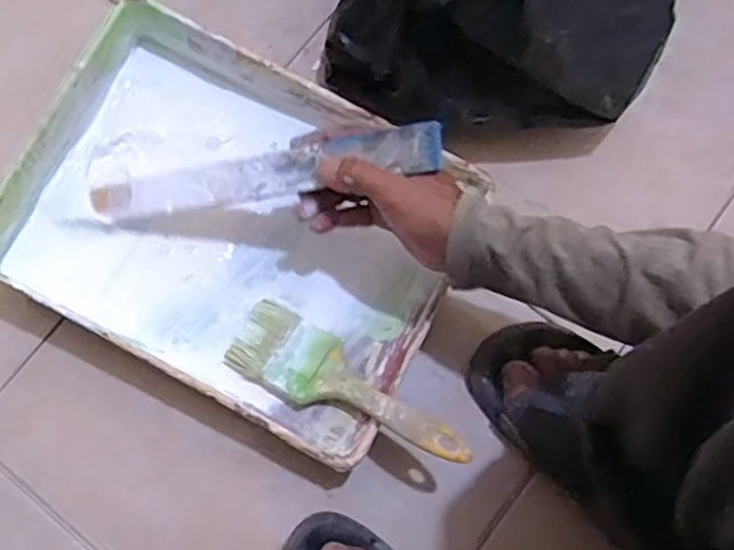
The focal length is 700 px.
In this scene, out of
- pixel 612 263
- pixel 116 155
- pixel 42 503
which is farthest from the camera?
pixel 116 155

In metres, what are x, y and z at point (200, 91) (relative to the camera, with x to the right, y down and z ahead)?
(-0.157, -0.171, 0.641)

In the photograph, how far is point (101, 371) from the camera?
1.897ft

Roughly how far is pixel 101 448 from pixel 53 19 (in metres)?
0.430

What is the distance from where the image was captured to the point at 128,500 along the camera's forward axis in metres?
0.559

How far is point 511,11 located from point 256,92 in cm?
22.1

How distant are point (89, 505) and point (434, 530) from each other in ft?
0.952

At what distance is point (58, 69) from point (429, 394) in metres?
0.473

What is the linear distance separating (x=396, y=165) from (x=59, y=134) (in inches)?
11.26

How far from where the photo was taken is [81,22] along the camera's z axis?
0.670 metres

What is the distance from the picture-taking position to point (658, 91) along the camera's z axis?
72.6 centimetres

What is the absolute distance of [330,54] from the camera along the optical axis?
0.647 metres

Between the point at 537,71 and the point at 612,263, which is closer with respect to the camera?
the point at 612,263

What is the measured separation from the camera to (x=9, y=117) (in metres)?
0.642

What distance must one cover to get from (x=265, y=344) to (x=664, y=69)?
1.522 feet

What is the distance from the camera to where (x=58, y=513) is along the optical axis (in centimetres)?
54.3

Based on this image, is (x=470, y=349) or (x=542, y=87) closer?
(x=542, y=87)

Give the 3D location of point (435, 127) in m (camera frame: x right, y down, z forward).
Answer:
(0.042, -0.098, 0.490)

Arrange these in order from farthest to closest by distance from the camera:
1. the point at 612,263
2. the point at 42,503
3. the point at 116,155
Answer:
the point at 116,155 > the point at 42,503 > the point at 612,263

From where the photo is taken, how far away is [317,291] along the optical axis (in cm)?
59.9

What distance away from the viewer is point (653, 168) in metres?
0.710

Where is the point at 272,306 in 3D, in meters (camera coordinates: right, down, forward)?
(-0.082, 0.026, 0.579)
